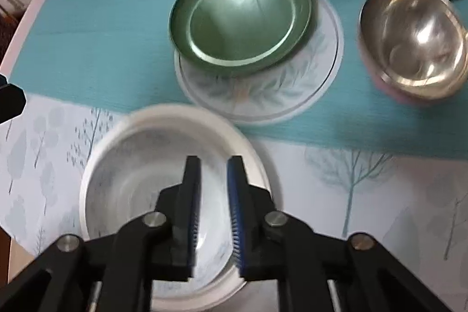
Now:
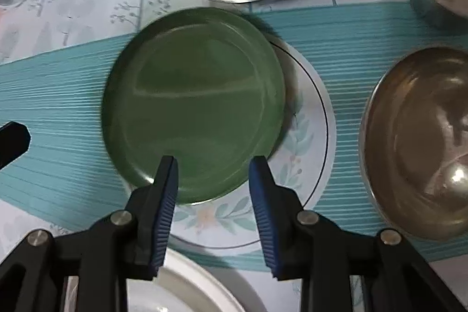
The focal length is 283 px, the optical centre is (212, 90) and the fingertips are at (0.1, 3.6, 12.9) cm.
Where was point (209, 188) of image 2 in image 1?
[247, 70]
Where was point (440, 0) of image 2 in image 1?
out of view
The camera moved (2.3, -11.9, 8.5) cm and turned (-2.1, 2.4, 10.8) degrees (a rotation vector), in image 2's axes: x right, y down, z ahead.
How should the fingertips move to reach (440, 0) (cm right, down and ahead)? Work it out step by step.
Same point in image 1: out of view, so can't triangulate
Depth: about 14.7 cm
Right of the camera: about 16.4 cm
Down from the camera: about -6.5 cm
Offset = (right, down, depth) - fingertips = (16.4, -6.5, 14.7) - (0.1, 3.6, 12.9) = (16.3, -10.1, 1.8) cm
Between the fingers? no
